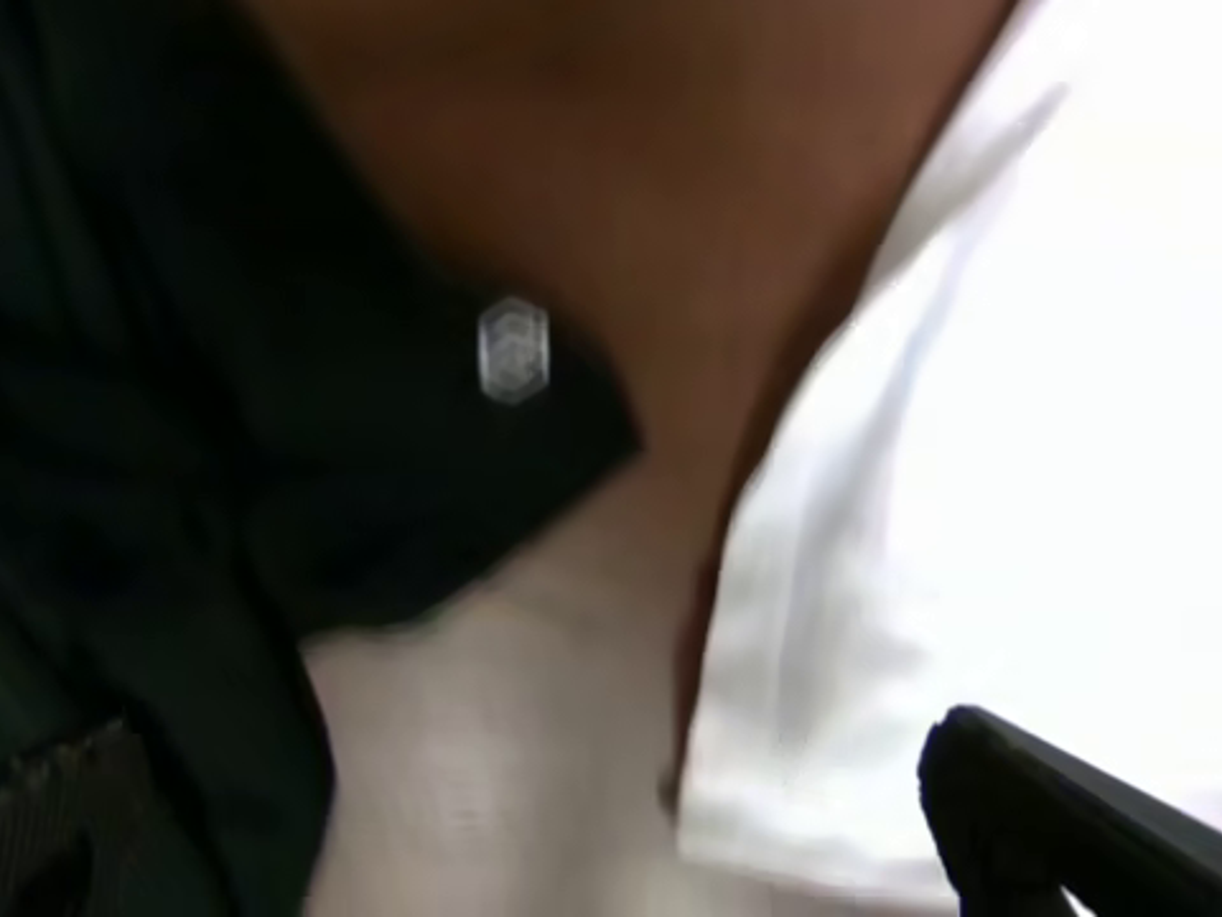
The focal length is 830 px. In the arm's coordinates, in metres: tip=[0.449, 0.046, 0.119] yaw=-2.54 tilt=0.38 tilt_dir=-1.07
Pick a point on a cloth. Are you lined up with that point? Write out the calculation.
Cloth: at (1034, 543)
Going straight down, the gripper lands at: (513, 553)
Gap right in the picture ≈ 0.143 m
Gap up in the picture ≈ 0.001 m
Picture right, in the arm's axes = (cos(yaw), sin(yaw)) = (cos(-2.54), sin(-2.54)) = (-0.824, -0.566)
Picture up, in the arm's axes = (-sin(yaw), cos(yaw)) = (0.566, -0.824)
Move = gap right × picture right + gap up × picture up = 0.143 × (-0.824, -0.566) + 0.001 × (0.566, -0.824) = (-0.117, -0.082) m
New position = tip + move = (0.449, 0.046) + (-0.117, -0.082) = (0.332, -0.036) m
Length of the move = √((-0.117)² + (-0.082)²) = 0.143 m
Lined up (within 0.02 m)? 0.143 ≥ 0.02, so no
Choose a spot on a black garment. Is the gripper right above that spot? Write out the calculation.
Black garment: at (118, 449)
Going straight down, the gripper lands at: (513, 553)
Gap right in the picture ≈ -0.087 m
Gap up in the picture ≈ 0.028 m
Picture right, in the arm's axes = (cos(yaw), sin(yaw)) = (cos(-2.54), sin(-2.54)) = (-0.824, -0.566)
Picture up, in the arm's axes = (-sin(yaw), cos(yaw)) = (0.566, -0.824)
Move = gap right × picture right + gap up × picture up = -0.087 × (-0.824, -0.566) + 0.028 × (0.566, -0.824) = (0.088, 0.026) m
New position = tip + move = (0.449, 0.046) + (0.088, 0.026) = (0.537, 0.072) m
Length of the move = √(0.088² + 0.026²) = 0.092 m
Lined up (within 0.02 m)? 0.092 ≥ 0.02, so no
